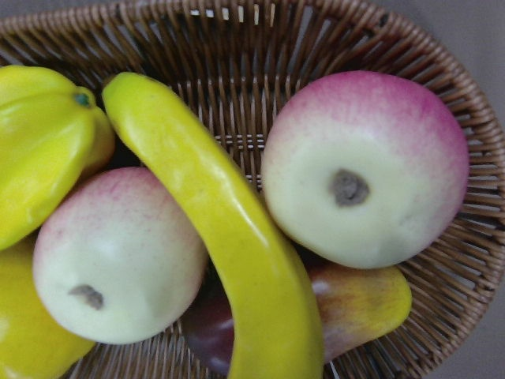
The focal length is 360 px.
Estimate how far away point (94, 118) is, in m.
0.16
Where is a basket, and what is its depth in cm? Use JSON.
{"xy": [235, 57], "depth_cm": 17.2}
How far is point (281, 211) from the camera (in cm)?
13.9
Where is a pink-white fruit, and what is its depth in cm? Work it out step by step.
Position in the image: (365, 161)
Endpoints: (266, 144), (464, 194)
Size in pixels = √((464 - 266)² + (194 - 144)²) = 204 px
Actual size ≈ 7.4 cm
Distance = focal length · actual size / size in pixels = 360 · 7.4 / 204 = 13.1 cm
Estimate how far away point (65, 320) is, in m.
0.16
